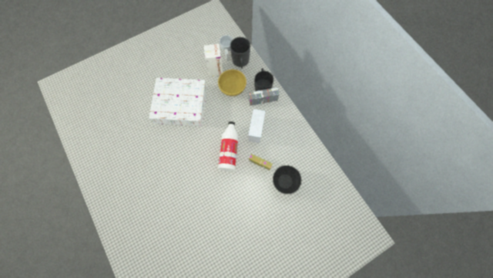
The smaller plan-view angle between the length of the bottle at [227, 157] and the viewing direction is 5°.
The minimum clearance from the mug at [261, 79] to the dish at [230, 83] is 3.5 cm.
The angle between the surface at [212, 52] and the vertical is 90°.
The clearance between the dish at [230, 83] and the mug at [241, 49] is 1.6 cm.
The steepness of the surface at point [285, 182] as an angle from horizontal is 0°.
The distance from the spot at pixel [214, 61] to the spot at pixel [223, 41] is 22.2 cm.
